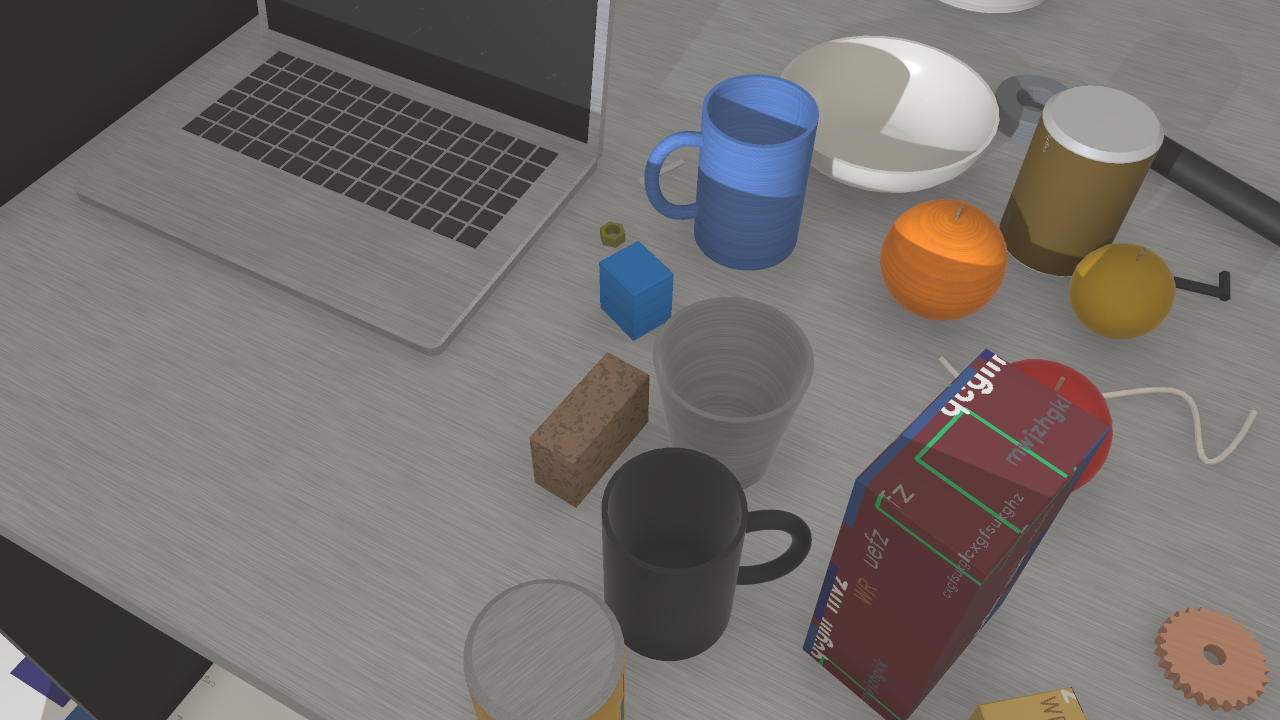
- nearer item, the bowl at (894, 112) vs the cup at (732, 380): the cup
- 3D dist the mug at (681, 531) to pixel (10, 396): 426 mm
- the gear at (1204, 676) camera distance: 546 mm
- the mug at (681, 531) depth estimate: 582 mm
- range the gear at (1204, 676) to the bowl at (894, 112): 467 mm
